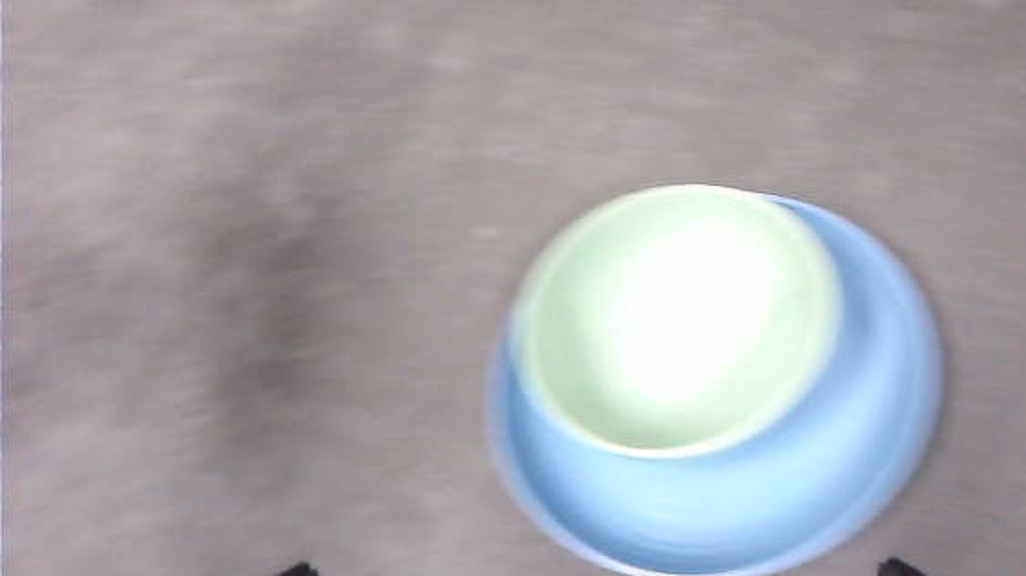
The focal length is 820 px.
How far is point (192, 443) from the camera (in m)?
0.456
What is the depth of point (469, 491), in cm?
40.9
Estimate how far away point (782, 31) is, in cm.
49.0
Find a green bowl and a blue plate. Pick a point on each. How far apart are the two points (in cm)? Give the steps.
Green bowl: pixel (678, 316), depth ≈ 42.2 cm
Blue plate: pixel (748, 511), depth ≈ 36.9 cm
Offset across the image ≈ 9.6 cm
Depth offset = 42.2 − 36.9 = 5.3 cm
Total distance = √(offset across the image² + depth offset²) = √(9.6² + 5.3²) = 11.0 cm
